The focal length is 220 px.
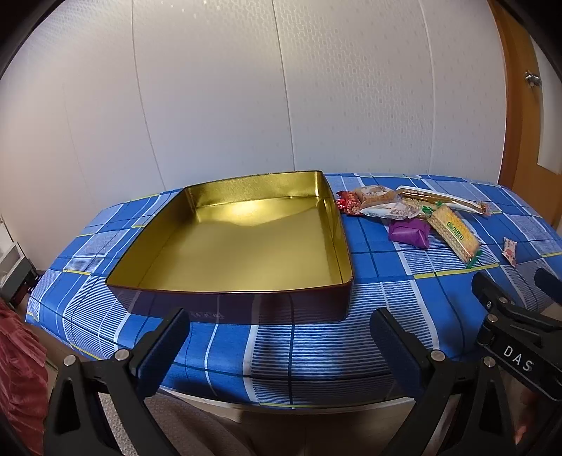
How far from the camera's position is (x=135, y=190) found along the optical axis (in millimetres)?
582

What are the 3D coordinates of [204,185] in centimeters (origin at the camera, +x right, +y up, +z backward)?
(-14.9, 11.9, -40.3)

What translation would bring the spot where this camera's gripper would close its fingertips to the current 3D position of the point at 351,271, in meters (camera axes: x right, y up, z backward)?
(0.058, 0.013, -0.037)

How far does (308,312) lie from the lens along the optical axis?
0.18 m

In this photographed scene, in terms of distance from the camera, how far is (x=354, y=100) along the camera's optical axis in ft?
1.34

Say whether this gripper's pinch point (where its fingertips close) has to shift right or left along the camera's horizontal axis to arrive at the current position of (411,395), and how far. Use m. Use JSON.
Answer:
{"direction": "right", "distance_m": 0.050}

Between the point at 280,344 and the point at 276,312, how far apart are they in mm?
30

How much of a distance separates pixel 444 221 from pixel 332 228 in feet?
0.55

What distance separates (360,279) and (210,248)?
213mm

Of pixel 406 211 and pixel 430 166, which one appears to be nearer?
pixel 406 211

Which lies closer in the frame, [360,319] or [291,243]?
[360,319]

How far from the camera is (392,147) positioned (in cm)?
46.6

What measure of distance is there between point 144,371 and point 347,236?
0.28 m

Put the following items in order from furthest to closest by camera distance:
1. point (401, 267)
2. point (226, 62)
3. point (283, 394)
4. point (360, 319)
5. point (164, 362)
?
point (226, 62), point (401, 267), point (360, 319), point (283, 394), point (164, 362)

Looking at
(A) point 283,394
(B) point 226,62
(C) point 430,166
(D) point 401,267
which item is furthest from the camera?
(C) point 430,166

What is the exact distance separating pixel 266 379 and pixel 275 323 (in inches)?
2.12

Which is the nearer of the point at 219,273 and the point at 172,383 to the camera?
the point at 172,383

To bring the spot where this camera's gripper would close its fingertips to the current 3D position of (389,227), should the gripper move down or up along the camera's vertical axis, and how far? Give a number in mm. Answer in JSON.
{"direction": "up", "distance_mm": 58}

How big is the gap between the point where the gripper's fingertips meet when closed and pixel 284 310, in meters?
0.05

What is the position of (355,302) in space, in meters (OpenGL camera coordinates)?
(0.078, -0.059, -0.204)

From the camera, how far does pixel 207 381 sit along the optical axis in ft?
0.54

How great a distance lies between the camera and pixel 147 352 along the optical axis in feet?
0.21

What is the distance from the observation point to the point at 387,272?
0.750 feet

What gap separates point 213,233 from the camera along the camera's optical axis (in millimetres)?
344

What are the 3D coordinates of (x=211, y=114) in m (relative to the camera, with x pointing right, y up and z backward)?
(-0.168, 0.325, -0.450)

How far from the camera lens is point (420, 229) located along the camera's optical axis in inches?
9.52

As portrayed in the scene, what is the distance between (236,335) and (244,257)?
0.397 feet
